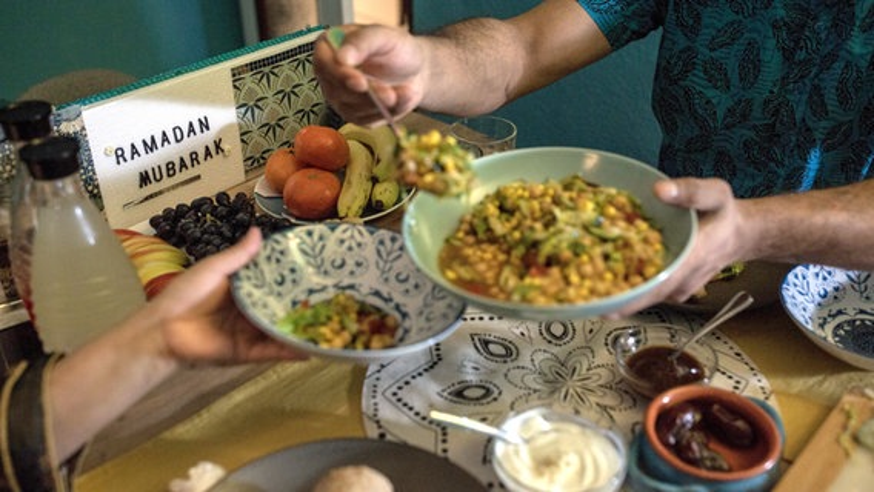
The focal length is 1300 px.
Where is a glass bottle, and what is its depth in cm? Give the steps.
Position in the image: (71, 252)
Edge pixels: (46, 139), (90, 339)
Size in the image = sqrt((90 - 46)^2 + (339 - 139)^2) = 205 px
Real size: about 19.1 cm
Distance = focal length * real size / size in the image = 1300 * 19.1 / 205 = 121.1 cm
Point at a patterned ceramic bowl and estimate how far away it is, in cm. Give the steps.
Position in the image: (351, 274)
Edge pixels: (234, 274), (465, 308)
Size in the image = sqrt((465 - 234)^2 + (308 - 274)^2) = 233 px
Real size: about 22.1 cm
Distance = focal length * real size / size in the image = 1300 * 22.1 / 233 = 123.3 cm
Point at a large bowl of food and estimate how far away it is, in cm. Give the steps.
Position in the image: (551, 234)
Edge pixels: (403, 237), (696, 228)
Size in the image = sqrt((696 - 403)^2 + (237 - 228)^2) = 293 px
Real size: about 26.3 cm
Distance = focal length * real size / size in the image = 1300 * 26.3 / 293 = 116.7 cm
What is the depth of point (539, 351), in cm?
130.2
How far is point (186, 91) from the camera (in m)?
1.565
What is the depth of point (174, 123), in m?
1.568
